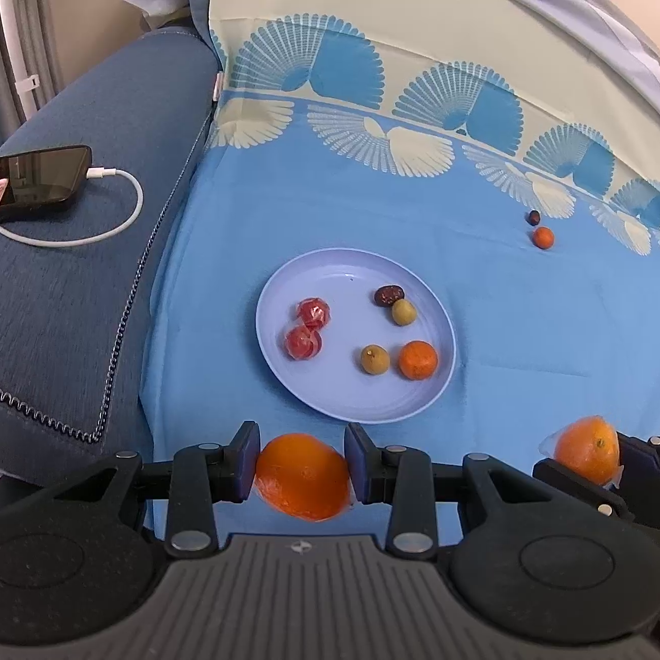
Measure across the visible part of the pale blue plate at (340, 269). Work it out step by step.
Physical span ≈ 19.6 cm
Edges: (261, 293), (450, 379)
Span in the image = √((450 − 261)² + (379 − 293)²) = 208 px
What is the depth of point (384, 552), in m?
0.059
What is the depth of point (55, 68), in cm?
59.3
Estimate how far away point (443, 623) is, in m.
0.040
